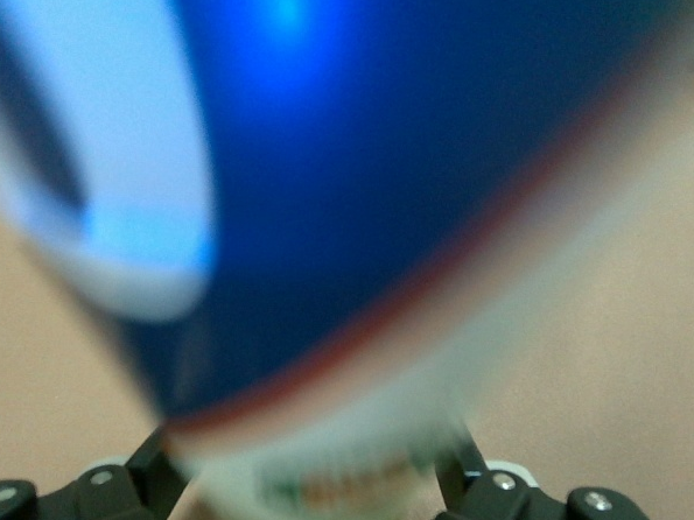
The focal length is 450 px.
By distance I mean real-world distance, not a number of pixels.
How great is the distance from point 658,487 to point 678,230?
178 millimetres

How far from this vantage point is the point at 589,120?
0.423ft

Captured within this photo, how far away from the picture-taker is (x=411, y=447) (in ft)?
0.402

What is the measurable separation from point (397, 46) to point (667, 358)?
0.211 meters

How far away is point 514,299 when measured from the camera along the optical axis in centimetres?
19.2

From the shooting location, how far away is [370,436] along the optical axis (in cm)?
11.4

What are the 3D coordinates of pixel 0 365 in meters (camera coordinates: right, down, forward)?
(-0.156, 0.048, 0.200)

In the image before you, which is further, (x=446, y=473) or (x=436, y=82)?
(x=446, y=473)

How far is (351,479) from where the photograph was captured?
117 mm

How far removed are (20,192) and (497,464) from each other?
191 millimetres

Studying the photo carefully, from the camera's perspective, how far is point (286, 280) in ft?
0.408

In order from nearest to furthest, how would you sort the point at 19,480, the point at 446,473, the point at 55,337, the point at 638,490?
the point at 19,480
the point at 446,473
the point at 638,490
the point at 55,337

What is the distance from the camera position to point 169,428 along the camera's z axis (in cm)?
13.4

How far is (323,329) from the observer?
12.6 centimetres

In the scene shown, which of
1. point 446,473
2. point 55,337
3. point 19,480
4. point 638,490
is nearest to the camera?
point 19,480

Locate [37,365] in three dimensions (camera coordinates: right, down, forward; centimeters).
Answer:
(-14.0, 4.8, 20.1)

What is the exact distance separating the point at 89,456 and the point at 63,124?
0.422 ft

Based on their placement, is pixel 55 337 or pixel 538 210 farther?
pixel 55 337

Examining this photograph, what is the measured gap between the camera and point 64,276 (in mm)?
237

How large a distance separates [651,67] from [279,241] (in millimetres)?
176

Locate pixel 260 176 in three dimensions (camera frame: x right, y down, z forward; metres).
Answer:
(-0.022, -0.021, 0.116)

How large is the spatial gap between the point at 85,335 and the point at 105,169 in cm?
12.2

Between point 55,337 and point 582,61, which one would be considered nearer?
point 582,61
